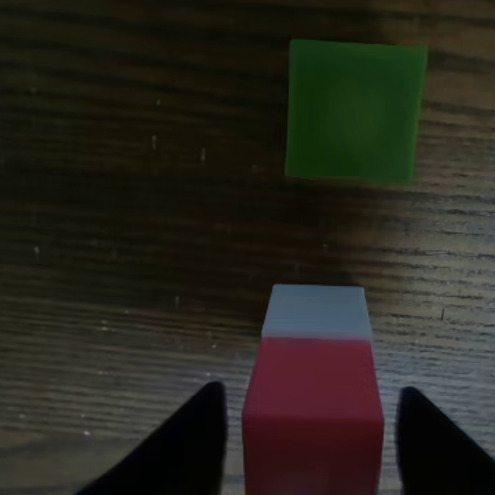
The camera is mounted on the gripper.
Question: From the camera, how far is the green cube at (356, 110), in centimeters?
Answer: 8.7 centimeters

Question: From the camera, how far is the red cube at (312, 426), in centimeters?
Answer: 7.9 centimeters

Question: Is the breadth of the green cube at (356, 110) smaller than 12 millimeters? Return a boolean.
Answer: false

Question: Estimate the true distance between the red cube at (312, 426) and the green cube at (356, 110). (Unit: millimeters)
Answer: 60 millimeters

